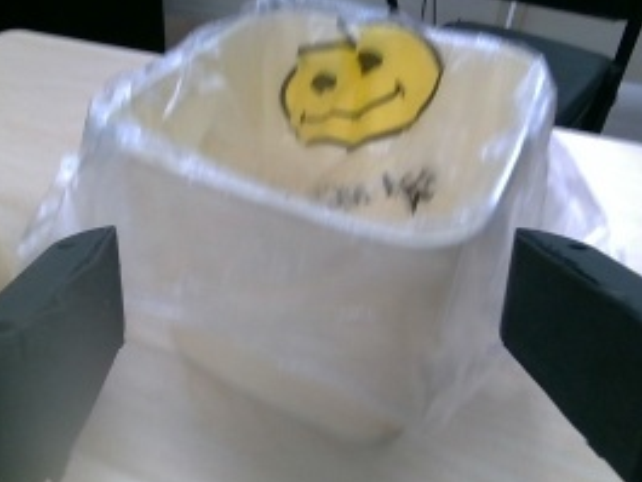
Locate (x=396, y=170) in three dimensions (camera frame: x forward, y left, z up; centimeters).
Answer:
(32.4, -4.5, 4.3)

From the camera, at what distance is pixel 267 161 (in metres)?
0.339

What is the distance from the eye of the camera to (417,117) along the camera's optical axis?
29.5cm

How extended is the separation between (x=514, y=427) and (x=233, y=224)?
18.6 cm

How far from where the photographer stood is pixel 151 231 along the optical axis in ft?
0.659

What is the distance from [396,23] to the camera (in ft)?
0.908

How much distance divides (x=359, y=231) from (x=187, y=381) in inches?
6.43

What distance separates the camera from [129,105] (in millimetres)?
217

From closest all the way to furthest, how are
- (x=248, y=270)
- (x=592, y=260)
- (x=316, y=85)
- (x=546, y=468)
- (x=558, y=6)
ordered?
1. (x=592, y=260)
2. (x=248, y=270)
3. (x=546, y=468)
4. (x=316, y=85)
5. (x=558, y=6)

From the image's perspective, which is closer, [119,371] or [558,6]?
[119,371]

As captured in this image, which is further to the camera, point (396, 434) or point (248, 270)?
point (396, 434)

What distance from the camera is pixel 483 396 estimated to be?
0.946 ft

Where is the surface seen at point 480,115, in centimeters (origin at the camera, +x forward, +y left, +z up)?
(27.4, -8.0, 6.4)

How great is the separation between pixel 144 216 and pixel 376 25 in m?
0.165

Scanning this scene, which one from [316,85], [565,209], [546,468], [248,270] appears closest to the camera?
[248,270]

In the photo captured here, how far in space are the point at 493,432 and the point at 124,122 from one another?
9.03 inches

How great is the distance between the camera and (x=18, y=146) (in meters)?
0.442

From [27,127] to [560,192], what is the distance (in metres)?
0.464

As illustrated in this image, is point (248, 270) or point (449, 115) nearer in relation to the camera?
point (248, 270)

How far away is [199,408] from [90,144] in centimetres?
14.8

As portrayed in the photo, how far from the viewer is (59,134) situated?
46.0cm

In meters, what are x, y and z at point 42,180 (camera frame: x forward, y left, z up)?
(0.409, 0.229, 0.050)

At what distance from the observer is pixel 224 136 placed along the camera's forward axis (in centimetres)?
29.0
